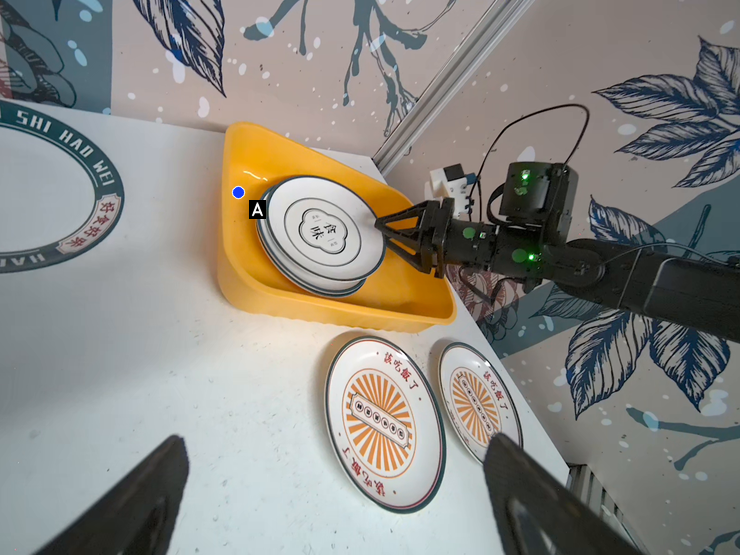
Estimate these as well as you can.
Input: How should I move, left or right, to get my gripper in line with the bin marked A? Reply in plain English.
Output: It's left for the bin marked A.
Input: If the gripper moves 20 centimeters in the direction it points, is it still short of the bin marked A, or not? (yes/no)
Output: yes
